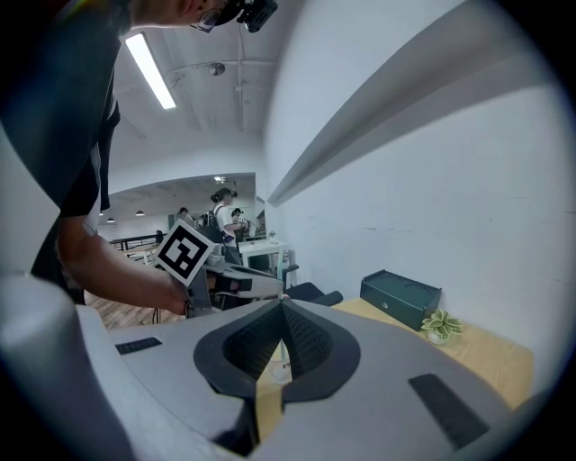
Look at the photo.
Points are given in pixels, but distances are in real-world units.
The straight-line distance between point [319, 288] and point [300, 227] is 0.7 meters.
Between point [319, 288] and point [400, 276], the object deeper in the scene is point [319, 288].
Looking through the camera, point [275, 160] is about 1.6 meters away.
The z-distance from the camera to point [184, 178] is 2.3 meters.
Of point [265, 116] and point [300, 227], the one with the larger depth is point [265, 116].
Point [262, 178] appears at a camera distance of 2.7 meters.
